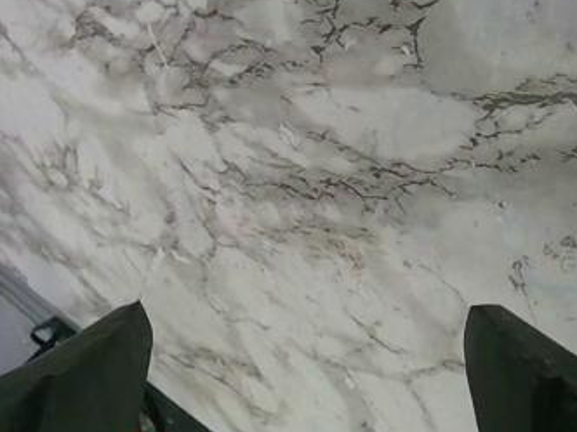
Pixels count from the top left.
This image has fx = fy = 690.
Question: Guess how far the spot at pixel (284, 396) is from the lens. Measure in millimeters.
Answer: 378 mm

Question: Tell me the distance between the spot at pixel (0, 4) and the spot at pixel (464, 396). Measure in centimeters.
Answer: 33.9 cm

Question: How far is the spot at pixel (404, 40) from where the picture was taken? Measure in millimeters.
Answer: 191 mm

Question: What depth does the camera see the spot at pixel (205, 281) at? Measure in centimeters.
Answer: 37.9 cm

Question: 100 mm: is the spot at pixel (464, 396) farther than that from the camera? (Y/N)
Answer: Y

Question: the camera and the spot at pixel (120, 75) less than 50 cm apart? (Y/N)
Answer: Y

